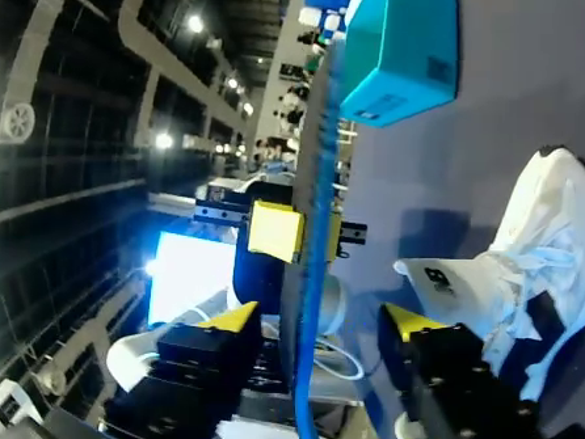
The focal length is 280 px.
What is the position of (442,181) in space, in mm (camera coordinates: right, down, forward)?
(236, -59, 387)

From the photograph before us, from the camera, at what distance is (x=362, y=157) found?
32.67 inches

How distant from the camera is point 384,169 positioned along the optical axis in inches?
25.02

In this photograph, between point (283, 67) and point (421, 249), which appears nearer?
point (421, 249)

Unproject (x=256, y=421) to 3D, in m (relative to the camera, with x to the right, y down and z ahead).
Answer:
(-0.465, 2.256, 2.469)

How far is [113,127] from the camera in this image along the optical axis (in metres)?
4.746

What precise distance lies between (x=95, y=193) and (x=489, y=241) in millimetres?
6321

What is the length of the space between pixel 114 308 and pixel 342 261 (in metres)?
7.130

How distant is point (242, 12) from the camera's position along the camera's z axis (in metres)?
6.067

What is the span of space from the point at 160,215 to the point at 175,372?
7491mm

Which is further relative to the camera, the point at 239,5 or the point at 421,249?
the point at 239,5

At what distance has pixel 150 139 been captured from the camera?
6.023 metres

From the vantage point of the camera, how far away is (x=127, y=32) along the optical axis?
390.9 centimetres

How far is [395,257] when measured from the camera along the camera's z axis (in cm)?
52.0

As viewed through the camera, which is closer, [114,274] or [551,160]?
[551,160]

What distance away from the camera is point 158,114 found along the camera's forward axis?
5987 mm

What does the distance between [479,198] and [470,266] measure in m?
0.199

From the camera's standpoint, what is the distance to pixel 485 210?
28.0 centimetres

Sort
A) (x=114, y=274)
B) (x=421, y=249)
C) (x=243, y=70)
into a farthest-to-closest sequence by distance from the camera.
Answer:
(x=243, y=70) > (x=114, y=274) > (x=421, y=249)

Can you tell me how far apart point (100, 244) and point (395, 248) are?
6.520 meters

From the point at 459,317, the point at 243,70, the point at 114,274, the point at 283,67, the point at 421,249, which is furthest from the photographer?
the point at 243,70

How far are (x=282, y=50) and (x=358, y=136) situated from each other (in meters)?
6.675

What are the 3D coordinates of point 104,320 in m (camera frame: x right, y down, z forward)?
(-4.715, 2.530, 5.352)
